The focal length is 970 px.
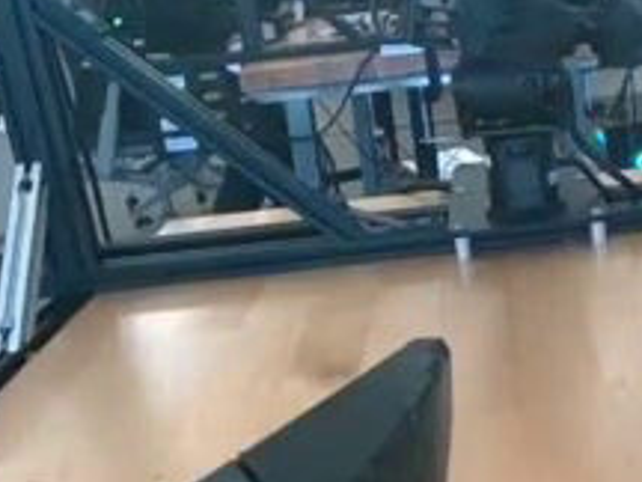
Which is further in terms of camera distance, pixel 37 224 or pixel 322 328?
pixel 37 224

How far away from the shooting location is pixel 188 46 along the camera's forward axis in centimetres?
236.9

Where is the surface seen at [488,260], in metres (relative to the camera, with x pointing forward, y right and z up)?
(0.733, 0.130, -0.015)

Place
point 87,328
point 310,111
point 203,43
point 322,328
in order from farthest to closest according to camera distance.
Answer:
point 203,43
point 310,111
point 87,328
point 322,328

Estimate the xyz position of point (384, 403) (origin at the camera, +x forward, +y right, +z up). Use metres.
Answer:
(0.088, 0.006, -0.015)

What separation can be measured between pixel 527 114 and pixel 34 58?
1.227ft

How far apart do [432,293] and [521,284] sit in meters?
0.06

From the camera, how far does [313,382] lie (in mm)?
584

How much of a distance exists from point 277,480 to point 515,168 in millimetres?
693

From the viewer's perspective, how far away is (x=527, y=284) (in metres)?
0.67

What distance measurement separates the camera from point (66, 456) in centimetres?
55.5

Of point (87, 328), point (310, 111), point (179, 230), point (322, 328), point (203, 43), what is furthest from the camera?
point (203, 43)

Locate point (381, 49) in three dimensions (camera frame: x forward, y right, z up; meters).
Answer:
(2.016, 0.132, 0.400)

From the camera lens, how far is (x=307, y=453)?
0.08 metres

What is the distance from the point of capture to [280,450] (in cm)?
7.8

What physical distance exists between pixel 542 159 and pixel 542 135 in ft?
0.06

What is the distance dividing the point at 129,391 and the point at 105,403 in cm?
1.5

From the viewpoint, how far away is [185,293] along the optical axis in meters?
0.78

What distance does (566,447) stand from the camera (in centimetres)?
45.9

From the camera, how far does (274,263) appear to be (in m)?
0.79

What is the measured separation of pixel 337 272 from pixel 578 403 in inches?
11.75

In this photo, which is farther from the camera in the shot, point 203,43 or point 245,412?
point 203,43

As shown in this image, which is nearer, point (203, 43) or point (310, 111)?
point (310, 111)
